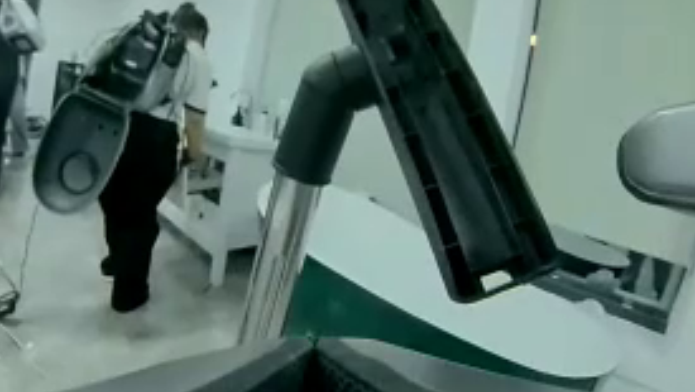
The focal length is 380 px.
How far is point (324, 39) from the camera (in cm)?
233.1
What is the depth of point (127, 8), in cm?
460.5
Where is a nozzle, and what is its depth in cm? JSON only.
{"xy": [415, 104], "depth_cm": 17.3}
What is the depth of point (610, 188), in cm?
122.8
